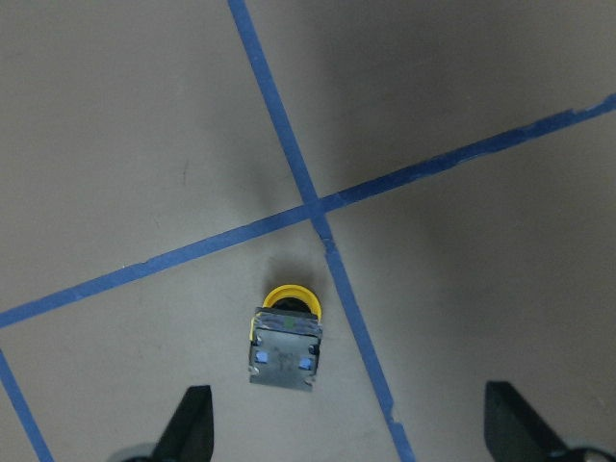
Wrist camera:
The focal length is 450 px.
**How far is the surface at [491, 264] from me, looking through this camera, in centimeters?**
About 29.6 cm.

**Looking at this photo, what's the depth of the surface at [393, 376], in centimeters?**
About 30.8 cm.

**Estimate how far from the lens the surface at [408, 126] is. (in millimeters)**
About 285 mm.

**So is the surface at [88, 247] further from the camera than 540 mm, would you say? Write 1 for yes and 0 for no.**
0

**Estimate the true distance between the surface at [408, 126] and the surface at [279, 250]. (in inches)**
About 4.6 in.

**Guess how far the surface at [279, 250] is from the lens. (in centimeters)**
About 29.7 cm.

